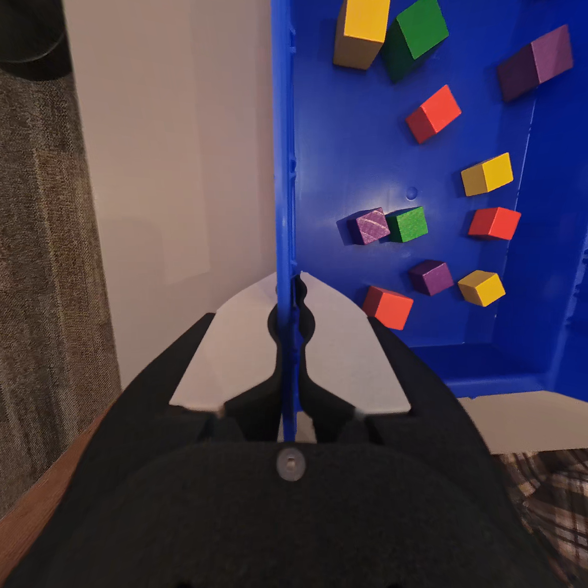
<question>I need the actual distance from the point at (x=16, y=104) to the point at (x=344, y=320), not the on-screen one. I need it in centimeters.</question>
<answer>I'd say 123.3 cm.</answer>
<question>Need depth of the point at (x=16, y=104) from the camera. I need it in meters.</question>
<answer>I'd say 0.750 m.</answer>
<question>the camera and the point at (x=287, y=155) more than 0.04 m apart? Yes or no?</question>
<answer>Yes</answer>
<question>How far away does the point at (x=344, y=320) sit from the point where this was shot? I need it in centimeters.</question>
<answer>About 9.3 cm.</answer>
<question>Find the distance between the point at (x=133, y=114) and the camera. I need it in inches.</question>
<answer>It's about 6.4 in away.</answer>
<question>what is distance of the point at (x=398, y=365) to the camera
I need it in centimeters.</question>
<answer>Roughly 7.5 cm.</answer>
